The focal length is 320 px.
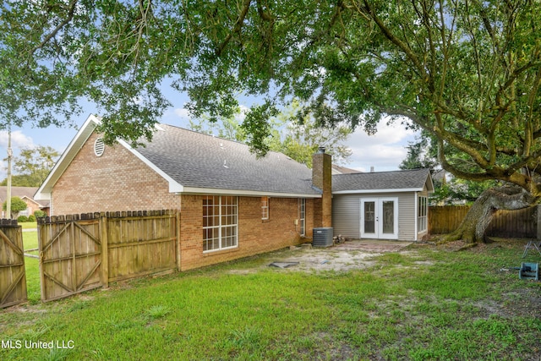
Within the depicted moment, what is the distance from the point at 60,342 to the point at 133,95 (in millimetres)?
5446

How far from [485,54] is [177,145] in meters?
10.2

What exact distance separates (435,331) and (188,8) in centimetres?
621

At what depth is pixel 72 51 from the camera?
22.1ft

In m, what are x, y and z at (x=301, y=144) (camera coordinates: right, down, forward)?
(3.35, -3.95, 34.59)

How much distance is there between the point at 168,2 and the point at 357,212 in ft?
46.5

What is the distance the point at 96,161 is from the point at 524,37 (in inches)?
504

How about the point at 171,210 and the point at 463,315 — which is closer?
the point at 463,315

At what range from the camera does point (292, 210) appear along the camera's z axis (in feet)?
49.0

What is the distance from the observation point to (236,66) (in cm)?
714

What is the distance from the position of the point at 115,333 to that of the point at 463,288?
7.13 m

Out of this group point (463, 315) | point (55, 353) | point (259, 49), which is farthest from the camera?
point (259, 49)

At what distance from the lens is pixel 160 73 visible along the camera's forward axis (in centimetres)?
646

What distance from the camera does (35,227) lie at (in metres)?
28.5

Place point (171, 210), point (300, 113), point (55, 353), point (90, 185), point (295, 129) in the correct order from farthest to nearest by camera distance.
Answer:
point (295, 129)
point (300, 113)
point (90, 185)
point (171, 210)
point (55, 353)

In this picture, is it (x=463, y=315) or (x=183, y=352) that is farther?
(x=463, y=315)

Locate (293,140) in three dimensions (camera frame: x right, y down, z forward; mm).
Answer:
(2515, -4298, 34469)

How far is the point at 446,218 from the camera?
1864cm

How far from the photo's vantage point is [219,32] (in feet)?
18.8

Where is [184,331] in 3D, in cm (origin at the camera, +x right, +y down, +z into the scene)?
(-130, 230, 484)

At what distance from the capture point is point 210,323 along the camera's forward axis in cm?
518

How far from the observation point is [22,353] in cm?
429

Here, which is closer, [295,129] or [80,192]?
[80,192]
